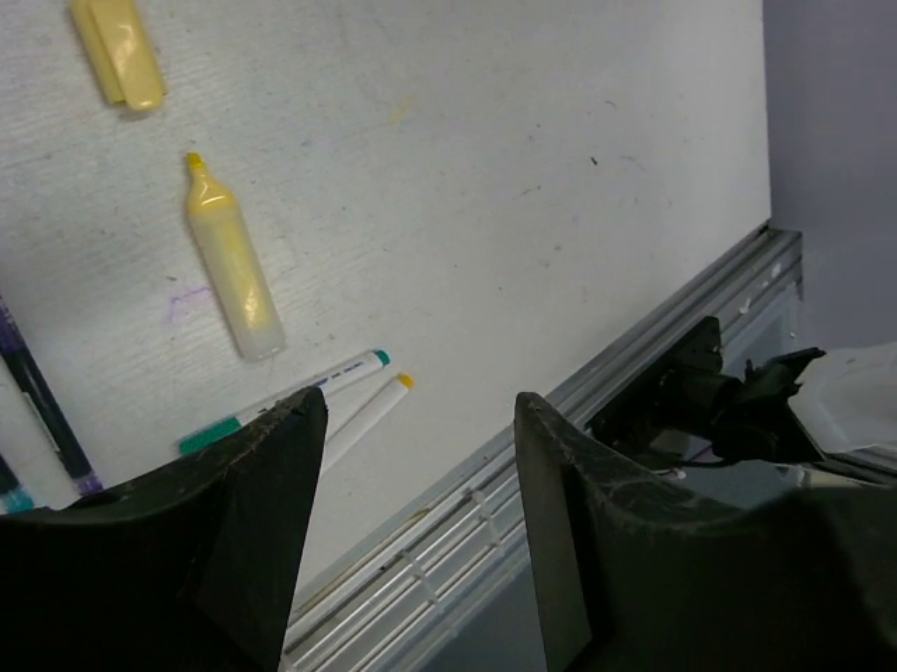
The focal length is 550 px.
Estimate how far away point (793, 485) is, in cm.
80.3
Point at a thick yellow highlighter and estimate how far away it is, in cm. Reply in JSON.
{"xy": [213, 209], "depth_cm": 25.1}
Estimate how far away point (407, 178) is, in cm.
32.4
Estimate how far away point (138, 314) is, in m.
0.253
